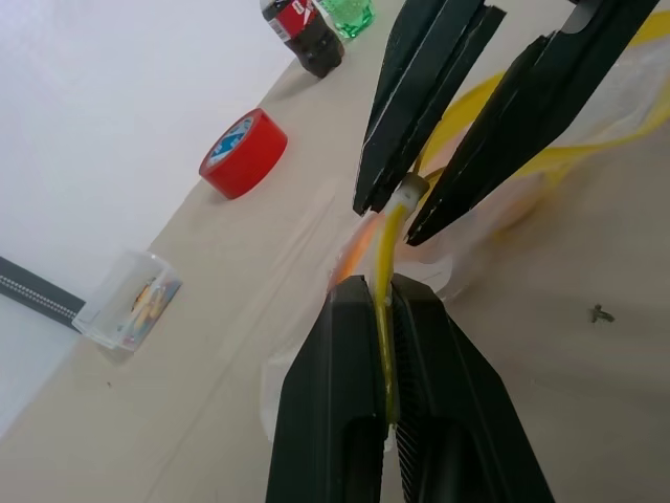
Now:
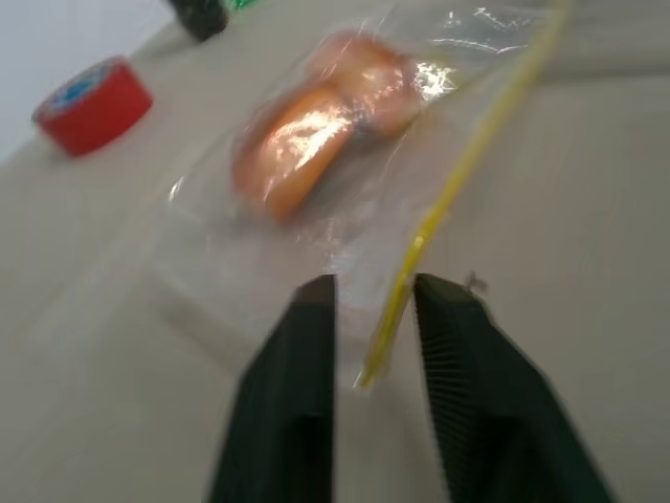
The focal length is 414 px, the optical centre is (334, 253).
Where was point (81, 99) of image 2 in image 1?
[231, 152]
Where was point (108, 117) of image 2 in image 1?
[252, 164]
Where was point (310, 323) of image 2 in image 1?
on the gripper
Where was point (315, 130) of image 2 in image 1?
moved
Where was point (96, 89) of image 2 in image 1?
[242, 142]
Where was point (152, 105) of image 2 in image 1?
[285, 147]
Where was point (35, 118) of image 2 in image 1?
[199, 173]
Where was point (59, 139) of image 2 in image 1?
[217, 187]
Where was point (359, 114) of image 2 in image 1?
moved
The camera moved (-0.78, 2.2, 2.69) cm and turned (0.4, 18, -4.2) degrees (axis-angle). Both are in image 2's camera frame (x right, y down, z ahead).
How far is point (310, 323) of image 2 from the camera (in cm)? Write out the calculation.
Match in image 1: it moves with the camera, so can't triangulate
Depth ≈ 7.5 cm
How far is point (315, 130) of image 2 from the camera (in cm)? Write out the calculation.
Match in image 1: it moved, so can't triangulate
Depth ≈ 19.8 cm
